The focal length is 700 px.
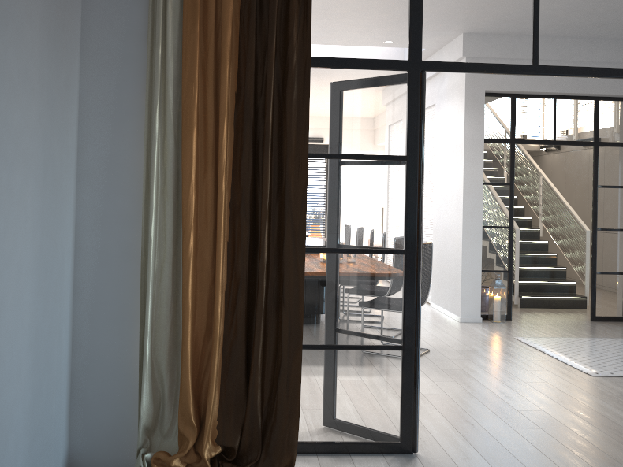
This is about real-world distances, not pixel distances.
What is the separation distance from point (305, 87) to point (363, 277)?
3.61 ft

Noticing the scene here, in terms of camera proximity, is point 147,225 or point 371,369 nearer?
point 147,225

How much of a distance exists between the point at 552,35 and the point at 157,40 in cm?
217

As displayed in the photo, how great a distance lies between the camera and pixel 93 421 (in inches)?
138

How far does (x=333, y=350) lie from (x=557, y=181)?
10890 mm

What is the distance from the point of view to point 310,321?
3826mm

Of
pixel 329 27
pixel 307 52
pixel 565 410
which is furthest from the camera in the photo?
pixel 565 410

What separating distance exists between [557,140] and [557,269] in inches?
95.5

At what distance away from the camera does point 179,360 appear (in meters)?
3.50

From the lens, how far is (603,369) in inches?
236

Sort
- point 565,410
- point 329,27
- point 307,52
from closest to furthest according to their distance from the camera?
point 307,52
point 329,27
point 565,410

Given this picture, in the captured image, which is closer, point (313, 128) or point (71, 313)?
point (71, 313)

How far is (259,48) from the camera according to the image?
3447mm

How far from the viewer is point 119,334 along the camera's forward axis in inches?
138

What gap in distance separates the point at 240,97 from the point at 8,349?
1624 mm

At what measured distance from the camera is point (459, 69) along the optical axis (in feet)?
12.6

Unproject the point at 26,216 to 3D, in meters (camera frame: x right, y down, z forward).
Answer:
(-1.09, -0.07, 2.62)

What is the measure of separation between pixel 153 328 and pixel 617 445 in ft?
9.03

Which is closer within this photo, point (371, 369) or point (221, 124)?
point (221, 124)

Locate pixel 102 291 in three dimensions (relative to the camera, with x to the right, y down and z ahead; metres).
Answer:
(-1.05, 0.29, 3.48)

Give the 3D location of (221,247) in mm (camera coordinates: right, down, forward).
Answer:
(-436, 69, 3391)

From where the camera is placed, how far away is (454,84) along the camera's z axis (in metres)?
8.51

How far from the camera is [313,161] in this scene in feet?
12.4
